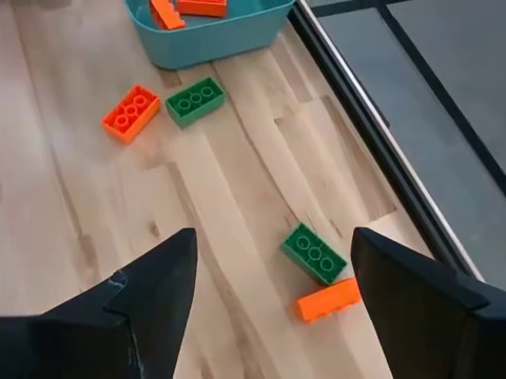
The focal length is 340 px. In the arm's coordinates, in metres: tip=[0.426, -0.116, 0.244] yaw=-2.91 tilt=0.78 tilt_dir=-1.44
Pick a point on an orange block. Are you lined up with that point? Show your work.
Orange block: at (328, 300)
Where the gripper would land, going straight down: (236, 309)
Offset right in the image ≈ 0.086 m
Offset up in the image ≈ 0.006 m
Image right, in the arm's axes = (cos(yaw), sin(yaw)) = (cos(-2.91), sin(-2.91)) = (-0.973, -0.230)
Image up, in the arm's axes = (-sin(yaw), cos(yaw)) = (0.230, -0.973)
Move = offset right * image right + offset up * image up = 0.086 * (-0.973, -0.230) + 0.006 * (0.230, -0.973) = (-0.082, -0.026) m
Goal = tip + move = (0.426, -0.116) + (-0.082, -0.026) = (0.344, -0.142) m
Length of the move = sqrt((-0.082)^2 + (-0.026)^2) = 0.086 m
Lined up (within 0.02 m)? 0.086 >= 0.02, so no
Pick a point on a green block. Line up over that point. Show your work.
Green block: at (313, 253)
Where the gripper would land, going straight down: (236, 309)
Offset right in the image ≈ 0.079 m
Offset up in the image ≈ 0.054 m
Image right, in the arm's axes = (cos(yaw), sin(yaw)) = (cos(-2.91), sin(-2.91)) = (-0.973, -0.230)
Image up, in the arm's axes = (-sin(yaw), cos(yaw)) = (0.230, -0.973)
Move = offset right * image right + offset up * image up = 0.079 * (-0.973, -0.230) + 0.054 * (0.230, -0.973) = (-0.064, -0.071) m
Goal = tip + move = (0.426, -0.116) + (-0.064, -0.071) = (0.362, -0.187) m
Length of the move = sqrt((-0.064)^2 + (-0.071)^2) = 0.096 m
Lined up before moving (within 0.02 m)? 0.096 >= 0.02, so no
